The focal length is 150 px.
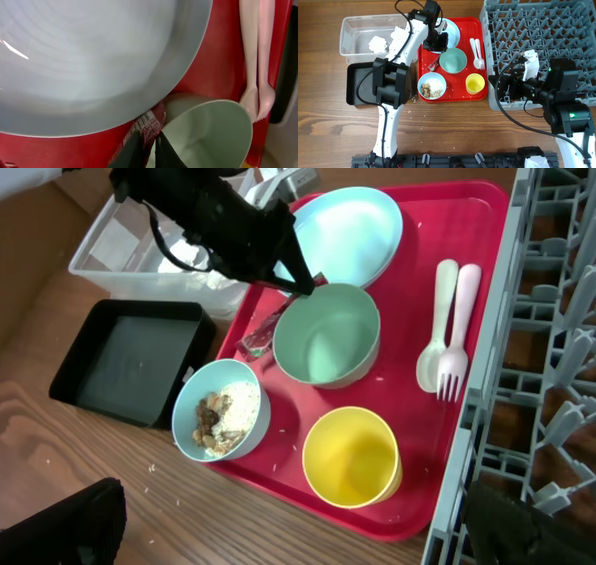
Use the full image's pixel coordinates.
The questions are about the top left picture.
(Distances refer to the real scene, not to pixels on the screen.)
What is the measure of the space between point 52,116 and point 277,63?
0.771 feet

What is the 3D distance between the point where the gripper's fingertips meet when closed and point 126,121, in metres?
0.03

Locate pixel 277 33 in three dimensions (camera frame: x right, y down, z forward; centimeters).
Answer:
(13.9, -5.5, 16.1)

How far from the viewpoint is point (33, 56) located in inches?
3.87

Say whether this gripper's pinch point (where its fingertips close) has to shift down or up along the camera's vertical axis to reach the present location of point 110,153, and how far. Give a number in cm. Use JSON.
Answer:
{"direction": "down", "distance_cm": 3.4}

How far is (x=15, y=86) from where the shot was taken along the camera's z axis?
101 millimetres

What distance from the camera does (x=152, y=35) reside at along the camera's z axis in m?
0.12

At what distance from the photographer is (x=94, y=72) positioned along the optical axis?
11.7cm

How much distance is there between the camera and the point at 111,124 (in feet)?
0.38

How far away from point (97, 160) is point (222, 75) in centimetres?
15.8

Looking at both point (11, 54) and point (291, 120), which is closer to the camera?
point (11, 54)

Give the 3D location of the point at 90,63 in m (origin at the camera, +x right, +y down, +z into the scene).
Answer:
(-0.044, -0.015, 0.114)

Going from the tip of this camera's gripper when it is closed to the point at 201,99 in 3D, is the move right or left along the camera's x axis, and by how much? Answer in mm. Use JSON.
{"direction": "right", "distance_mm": 42}

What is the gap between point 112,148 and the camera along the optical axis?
0.15 meters

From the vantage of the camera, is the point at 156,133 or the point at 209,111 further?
the point at 209,111

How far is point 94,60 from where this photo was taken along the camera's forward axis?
0.11m

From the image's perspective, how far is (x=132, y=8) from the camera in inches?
4.38

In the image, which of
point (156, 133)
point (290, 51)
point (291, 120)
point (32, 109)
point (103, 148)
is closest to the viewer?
point (156, 133)

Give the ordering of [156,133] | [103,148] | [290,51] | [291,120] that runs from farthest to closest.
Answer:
[291,120]
[290,51]
[103,148]
[156,133]

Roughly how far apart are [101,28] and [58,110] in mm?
71

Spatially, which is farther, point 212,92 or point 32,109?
point 212,92

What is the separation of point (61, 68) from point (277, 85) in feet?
0.77

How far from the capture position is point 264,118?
0.21 m

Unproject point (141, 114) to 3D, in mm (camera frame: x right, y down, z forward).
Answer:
(-6, 24, 119)

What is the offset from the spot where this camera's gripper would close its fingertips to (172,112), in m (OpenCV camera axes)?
(0.019, -0.013, 0.019)

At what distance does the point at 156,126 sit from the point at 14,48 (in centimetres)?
10.1

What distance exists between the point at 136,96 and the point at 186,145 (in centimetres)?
9.2
